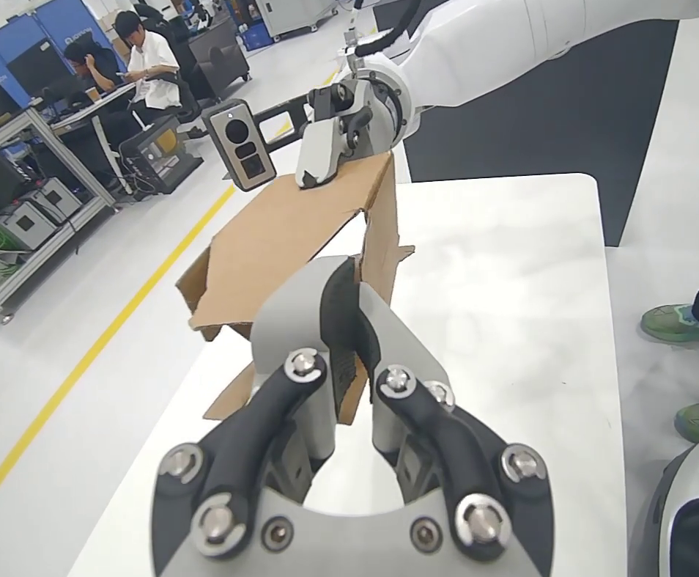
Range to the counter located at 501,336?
~44.6 centimeters.
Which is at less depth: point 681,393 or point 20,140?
Point 681,393.
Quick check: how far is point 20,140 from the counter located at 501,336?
~359.3 centimeters.
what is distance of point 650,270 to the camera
~116.1 centimeters.
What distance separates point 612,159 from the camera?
~103.0 centimeters.
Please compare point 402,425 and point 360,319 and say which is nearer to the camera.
Point 402,425.
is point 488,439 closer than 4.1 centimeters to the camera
No.
